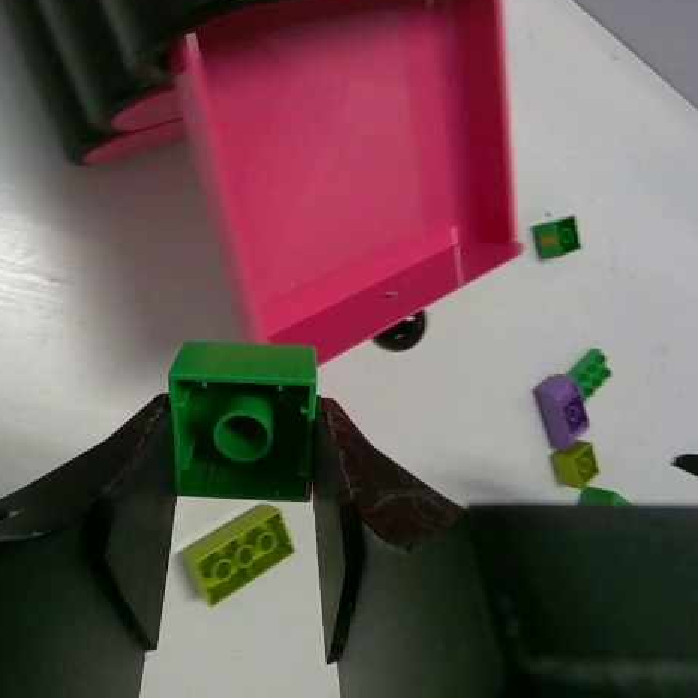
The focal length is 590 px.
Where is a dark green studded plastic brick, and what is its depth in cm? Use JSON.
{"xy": [589, 372], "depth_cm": 55.3}
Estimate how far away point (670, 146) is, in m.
0.650
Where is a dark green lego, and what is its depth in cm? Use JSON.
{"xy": [243, 397], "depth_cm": 13.8}
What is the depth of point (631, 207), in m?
0.609
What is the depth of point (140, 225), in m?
0.353
